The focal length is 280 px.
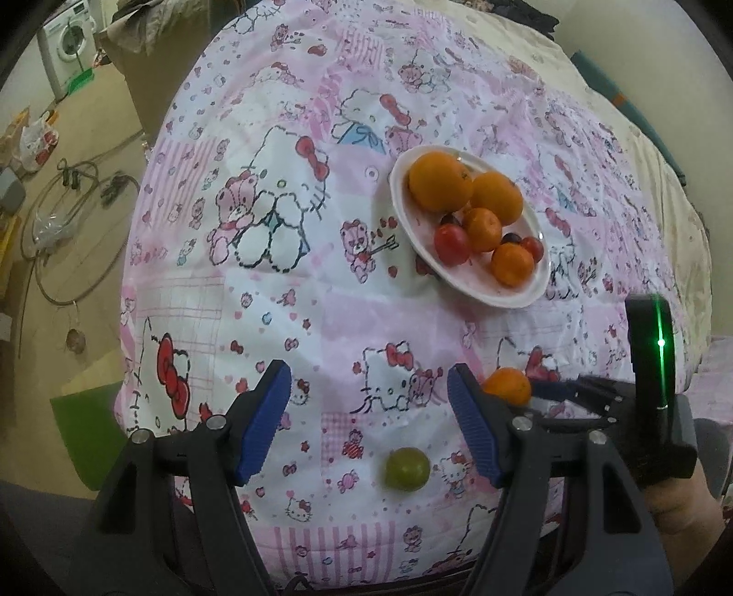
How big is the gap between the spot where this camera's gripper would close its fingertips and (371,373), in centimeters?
6.7

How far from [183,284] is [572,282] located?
0.416 m

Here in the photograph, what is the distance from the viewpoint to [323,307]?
196 millimetres

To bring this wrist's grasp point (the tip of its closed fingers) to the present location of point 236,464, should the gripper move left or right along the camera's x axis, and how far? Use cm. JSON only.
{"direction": "left", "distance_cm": 3.5}

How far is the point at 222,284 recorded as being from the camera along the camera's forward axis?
17.3 cm

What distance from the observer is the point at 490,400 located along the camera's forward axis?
0.085 m

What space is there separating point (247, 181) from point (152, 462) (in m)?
0.205

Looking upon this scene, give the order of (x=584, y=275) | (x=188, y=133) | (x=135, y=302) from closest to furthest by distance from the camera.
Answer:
(x=135, y=302)
(x=188, y=133)
(x=584, y=275)

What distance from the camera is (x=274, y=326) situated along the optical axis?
6.95 inches

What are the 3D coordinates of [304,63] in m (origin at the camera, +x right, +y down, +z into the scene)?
(-0.084, -0.306, 0.276)

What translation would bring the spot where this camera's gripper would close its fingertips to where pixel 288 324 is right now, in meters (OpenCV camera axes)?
(-0.052, -0.015, 0.051)

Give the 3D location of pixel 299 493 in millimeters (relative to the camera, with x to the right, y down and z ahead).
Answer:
(-44, 128, 144)

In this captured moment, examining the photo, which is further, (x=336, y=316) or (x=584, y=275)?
(x=584, y=275)

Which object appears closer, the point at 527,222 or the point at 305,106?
the point at 305,106

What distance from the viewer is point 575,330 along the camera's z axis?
10.35 inches

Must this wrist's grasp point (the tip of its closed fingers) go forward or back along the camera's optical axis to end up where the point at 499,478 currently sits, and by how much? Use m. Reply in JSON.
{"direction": "back", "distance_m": 0.073}

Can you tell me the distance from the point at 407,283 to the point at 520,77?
58.0 cm

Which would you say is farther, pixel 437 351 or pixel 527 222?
pixel 527 222

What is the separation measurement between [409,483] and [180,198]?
0.980 feet

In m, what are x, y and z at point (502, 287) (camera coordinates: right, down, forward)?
(0.131, -0.007, 0.254)

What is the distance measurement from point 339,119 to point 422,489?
1.145ft

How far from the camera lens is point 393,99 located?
12.04 inches

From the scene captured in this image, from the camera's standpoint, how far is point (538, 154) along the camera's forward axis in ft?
1.202

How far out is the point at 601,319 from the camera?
11.34 inches

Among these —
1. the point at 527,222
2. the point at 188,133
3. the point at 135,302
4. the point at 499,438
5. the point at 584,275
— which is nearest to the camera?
the point at 499,438

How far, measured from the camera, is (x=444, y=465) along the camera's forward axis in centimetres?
18.1

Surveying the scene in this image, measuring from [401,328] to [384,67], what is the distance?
1.344 ft
